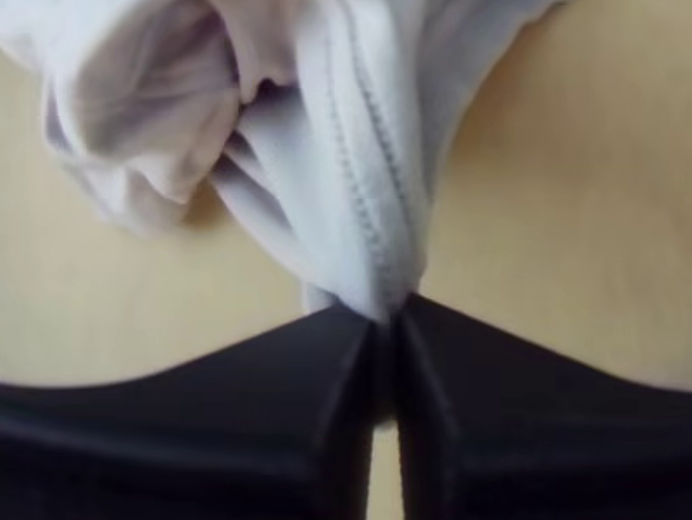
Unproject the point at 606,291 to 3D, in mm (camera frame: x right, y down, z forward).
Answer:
(89, 13, 191)

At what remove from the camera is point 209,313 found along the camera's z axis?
258 mm

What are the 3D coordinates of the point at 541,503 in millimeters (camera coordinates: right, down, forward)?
(14, 19, 41)

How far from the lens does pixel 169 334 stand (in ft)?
0.883

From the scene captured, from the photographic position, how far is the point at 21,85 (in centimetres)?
29.9

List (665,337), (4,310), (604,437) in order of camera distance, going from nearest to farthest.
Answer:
(604,437) < (665,337) < (4,310)

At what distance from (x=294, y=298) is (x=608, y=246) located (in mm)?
122

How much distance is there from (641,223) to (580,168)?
0.094ft

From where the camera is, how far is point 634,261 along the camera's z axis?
0.185 metres

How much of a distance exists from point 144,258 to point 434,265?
0.139 meters

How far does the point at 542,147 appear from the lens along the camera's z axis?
0.193 m

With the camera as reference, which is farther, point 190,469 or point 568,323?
point 568,323

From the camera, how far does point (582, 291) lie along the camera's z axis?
0.194m

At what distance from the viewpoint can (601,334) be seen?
0.634ft

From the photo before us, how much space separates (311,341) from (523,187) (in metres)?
0.141

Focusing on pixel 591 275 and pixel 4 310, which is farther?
pixel 4 310

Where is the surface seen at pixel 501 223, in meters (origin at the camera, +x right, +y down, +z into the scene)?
(0.054, -0.012, 0.202)

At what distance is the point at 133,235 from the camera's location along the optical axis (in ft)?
0.889

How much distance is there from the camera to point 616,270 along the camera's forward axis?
18.8 cm

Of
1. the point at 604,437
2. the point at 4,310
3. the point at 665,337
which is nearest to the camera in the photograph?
the point at 604,437

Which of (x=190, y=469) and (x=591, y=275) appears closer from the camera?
(x=190, y=469)

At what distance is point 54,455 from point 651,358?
19.5 cm

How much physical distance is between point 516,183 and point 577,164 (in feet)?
0.073
